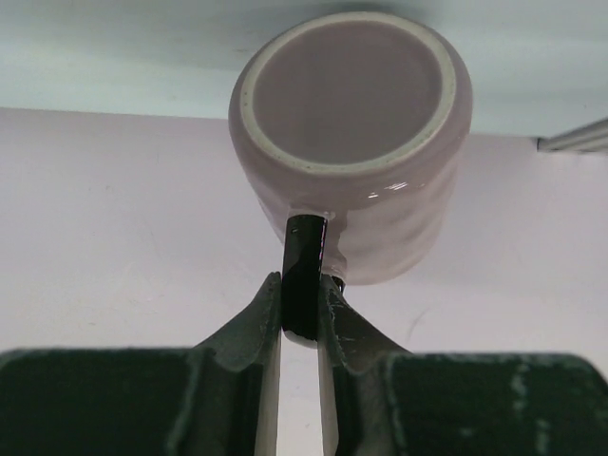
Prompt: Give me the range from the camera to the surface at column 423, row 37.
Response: roughly 14cm

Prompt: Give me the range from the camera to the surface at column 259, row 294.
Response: roughly 11cm

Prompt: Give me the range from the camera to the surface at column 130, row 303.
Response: roughly 46cm

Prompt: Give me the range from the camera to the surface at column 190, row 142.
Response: roughly 44cm

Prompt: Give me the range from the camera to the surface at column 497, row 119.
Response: roughly 30cm

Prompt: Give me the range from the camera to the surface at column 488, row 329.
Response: roughly 42cm

